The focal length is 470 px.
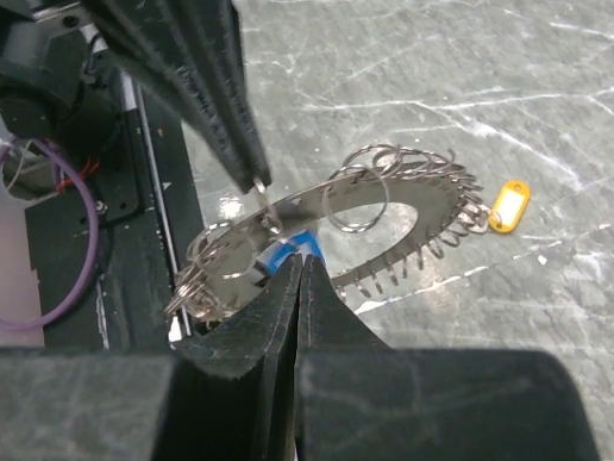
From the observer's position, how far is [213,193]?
42.9 centimetres

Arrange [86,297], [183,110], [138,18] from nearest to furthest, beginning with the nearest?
[138,18]
[183,110]
[86,297]

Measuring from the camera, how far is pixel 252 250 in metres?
0.177

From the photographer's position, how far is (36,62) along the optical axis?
338mm

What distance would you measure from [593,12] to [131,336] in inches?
20.01

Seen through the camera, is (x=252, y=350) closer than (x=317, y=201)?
Yes

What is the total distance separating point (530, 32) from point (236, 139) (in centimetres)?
39.5

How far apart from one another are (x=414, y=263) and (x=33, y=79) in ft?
1.041

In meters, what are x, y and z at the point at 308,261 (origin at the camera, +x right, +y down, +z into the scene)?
(0.001, 0.009, 0.138)

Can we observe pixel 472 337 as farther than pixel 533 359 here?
Yes

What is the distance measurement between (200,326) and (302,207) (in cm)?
25.9

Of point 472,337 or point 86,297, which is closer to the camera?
point 472,337

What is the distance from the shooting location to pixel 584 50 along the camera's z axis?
408 mm

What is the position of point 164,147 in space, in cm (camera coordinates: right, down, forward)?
(-13.9, -8.2, 45.8)

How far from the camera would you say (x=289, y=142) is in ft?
1.414

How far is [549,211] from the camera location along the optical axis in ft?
1.216

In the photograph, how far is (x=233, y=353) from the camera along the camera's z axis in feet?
0.252

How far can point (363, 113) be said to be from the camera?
427 mm

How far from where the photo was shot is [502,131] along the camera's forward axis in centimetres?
39.8

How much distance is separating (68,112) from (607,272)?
0.438m

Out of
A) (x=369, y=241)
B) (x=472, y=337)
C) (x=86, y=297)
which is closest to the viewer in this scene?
(x=472, y=337)

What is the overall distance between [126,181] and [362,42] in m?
0.264

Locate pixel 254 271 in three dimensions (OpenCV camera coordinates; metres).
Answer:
(-0.020, 0.015, 0.183)
